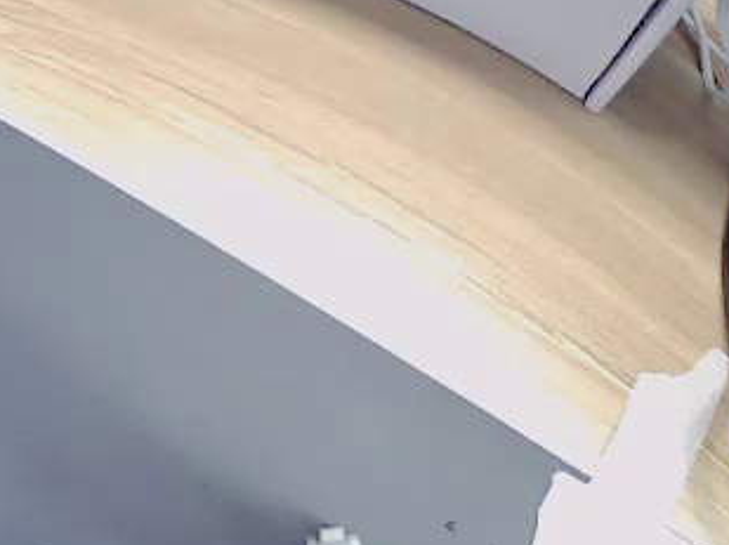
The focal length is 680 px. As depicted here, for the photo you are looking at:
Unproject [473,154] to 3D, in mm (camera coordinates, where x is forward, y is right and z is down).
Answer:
(177, 29, -33)

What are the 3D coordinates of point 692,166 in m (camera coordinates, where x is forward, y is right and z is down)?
(0.185, 0.106, -0.038)

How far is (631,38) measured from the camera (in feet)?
0.487

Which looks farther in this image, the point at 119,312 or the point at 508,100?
the point at 508,100

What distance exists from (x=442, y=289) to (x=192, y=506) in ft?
0.265

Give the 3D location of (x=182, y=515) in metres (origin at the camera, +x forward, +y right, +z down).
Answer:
(0.147, -0.043, 0.057)

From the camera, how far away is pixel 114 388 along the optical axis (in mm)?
154

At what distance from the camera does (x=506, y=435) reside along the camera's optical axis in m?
0.158

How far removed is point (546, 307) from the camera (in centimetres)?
16.7

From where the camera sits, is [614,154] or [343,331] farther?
[614,154]

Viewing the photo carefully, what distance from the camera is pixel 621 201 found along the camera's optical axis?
17.8cm

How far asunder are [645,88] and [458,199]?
3.33 inches

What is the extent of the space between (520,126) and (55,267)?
0.437 ft

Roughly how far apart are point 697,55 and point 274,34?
6.08 inches

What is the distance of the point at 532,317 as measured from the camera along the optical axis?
16.7 cm

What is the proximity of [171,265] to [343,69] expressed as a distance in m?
0.073

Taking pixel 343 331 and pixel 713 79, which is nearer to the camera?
pixel 343 331

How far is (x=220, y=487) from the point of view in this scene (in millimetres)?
149

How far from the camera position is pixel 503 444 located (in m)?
0.157

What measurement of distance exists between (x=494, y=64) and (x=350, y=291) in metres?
0.084

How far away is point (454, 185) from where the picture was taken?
17.5cm
